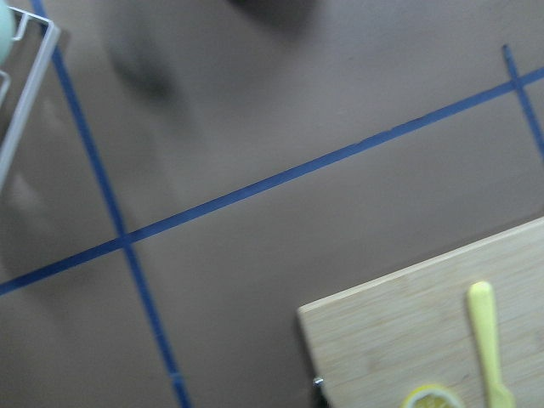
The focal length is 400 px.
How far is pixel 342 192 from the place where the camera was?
377 millimetres

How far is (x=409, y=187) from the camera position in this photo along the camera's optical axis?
37.9 cm

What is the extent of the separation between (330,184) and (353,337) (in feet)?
0.462

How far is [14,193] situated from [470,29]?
18.27 inches

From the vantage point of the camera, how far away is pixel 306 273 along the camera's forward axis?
1.223ft

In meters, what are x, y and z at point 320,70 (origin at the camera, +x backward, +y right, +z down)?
(-0.380, 0.047, -0.130)

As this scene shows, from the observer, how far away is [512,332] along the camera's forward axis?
359mm

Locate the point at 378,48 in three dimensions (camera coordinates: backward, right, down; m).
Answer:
(-0.383, 0.103, -0.152)

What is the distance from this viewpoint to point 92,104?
1.227 ft

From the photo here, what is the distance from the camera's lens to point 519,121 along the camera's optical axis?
38.4 cm

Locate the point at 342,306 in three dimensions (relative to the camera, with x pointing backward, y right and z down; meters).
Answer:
(-0.358, 0.063, 0.091)

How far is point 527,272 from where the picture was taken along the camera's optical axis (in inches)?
14.25

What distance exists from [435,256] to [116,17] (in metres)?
0.380

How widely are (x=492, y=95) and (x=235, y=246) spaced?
288mm

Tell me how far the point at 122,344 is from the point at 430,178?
32.9 centimetres

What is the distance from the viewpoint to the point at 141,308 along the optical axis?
0.368 m

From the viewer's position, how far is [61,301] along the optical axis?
366mm

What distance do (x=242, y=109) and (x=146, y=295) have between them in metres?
0.197
